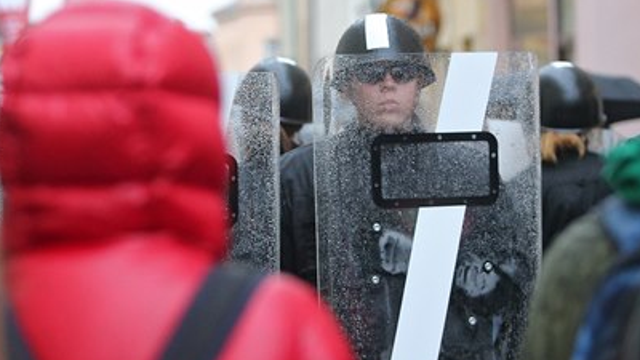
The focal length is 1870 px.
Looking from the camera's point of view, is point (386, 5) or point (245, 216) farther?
point (386, 5)

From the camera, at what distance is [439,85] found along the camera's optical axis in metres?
5.08

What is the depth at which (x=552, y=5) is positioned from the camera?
64.7 ft

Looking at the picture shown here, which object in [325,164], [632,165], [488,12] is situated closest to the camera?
[632,165]

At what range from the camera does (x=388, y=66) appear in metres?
4.99

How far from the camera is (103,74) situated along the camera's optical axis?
2.40 meters

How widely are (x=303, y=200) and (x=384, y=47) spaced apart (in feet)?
1.76

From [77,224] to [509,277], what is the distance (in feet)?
9.14

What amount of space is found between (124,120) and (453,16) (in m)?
24.0

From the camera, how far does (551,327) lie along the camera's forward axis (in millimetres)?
2935

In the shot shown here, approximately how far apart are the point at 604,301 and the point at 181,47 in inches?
30.2

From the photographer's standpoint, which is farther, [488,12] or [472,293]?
[488,12]

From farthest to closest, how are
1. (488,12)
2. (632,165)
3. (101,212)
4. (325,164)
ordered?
(488,12) → (325,164) → (632,165) → (101,212)

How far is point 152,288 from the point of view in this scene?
7.72ft

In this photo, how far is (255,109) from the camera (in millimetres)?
5327

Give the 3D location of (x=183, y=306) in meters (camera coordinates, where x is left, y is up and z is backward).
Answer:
(0.17, -0.16, -2.34)

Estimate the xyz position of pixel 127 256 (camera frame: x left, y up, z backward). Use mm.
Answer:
(247, -98, -2384)

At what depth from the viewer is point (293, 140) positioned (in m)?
7.00

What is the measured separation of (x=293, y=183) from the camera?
19.1 ft

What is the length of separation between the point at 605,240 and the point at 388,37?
2974 millimetres

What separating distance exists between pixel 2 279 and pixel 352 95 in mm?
2617

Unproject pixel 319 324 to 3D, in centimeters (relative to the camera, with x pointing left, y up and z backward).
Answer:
(0, -19, -240)
